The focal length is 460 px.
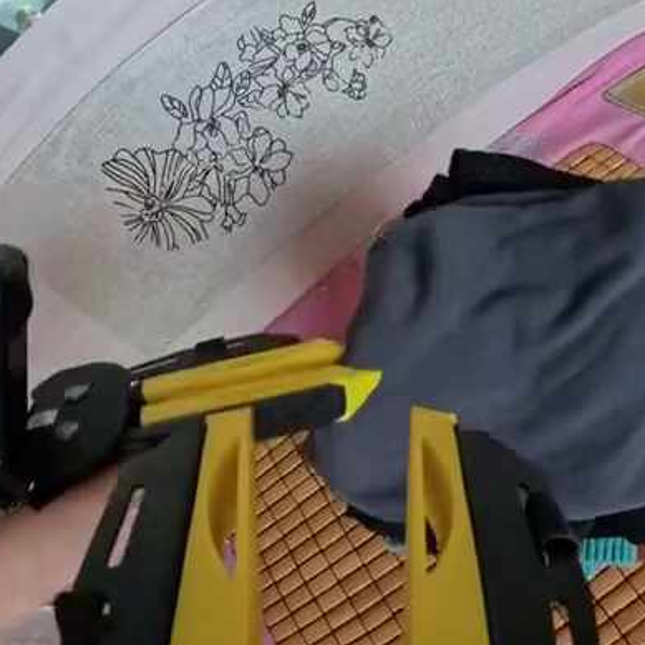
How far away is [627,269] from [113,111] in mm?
483

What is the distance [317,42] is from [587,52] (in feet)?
1.484

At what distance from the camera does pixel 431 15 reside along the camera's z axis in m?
0.513

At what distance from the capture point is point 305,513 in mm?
514

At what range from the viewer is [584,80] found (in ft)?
2.090

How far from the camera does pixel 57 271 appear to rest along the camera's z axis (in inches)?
19.94

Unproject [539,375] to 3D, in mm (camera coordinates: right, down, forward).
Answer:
(129, 28, 257)

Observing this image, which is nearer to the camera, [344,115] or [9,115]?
[9,115]

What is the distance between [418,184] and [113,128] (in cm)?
40.4

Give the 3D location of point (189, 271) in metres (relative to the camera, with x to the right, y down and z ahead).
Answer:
(-0.168, -0.068, 0.581)

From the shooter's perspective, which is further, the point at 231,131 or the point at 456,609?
the point at 231,131

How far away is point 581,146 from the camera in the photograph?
593mm

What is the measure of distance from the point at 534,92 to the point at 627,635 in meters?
0.713

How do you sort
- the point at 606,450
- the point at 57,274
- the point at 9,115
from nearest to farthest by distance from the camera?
the point at 606,450, the point at 9,115, the point at 57,274

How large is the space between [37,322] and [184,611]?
0.577m

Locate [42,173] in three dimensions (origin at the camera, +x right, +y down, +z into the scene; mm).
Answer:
(-298, -171, 445)

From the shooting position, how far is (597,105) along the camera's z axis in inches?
24.36

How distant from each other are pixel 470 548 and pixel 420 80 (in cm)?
60.8

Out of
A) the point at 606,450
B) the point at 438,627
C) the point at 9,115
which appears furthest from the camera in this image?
the point at 9,115

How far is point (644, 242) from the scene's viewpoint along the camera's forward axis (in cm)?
22.3

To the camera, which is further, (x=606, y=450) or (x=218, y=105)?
(x=218, y=105)

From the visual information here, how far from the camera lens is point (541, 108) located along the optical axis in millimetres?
652

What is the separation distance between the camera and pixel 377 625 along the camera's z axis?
0.409 metres
